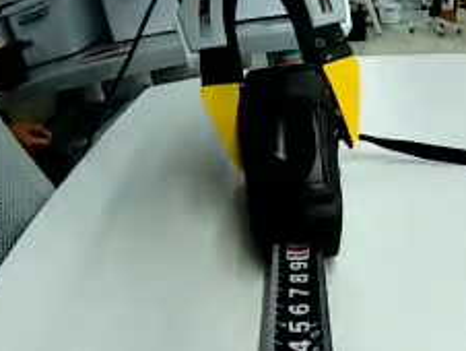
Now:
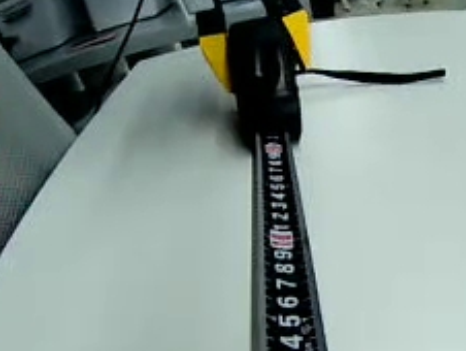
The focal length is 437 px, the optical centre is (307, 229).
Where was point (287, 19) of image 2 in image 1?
[330, 69]
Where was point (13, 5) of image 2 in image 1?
[30, 5]
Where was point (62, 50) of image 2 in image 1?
[76, 60]
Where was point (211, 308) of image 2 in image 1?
out of view
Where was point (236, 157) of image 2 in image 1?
[246, 273]
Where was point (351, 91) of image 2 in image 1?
[408, 169]
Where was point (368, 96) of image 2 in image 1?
[431, 179]
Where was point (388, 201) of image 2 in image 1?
out of view
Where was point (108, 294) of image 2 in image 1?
out of view
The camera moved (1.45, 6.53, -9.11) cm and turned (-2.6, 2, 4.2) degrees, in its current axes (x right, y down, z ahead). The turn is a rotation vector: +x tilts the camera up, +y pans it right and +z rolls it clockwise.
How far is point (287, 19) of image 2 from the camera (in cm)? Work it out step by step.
In image 1: (330, 69)
Lens distortion: too large to triangulate
Depth ≈ 32.1 cm
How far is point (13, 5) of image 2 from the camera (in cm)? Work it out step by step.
In image 1: (30, 5)
Lens distortion: too large to triangulate
Depth ≈ 106.7 cm
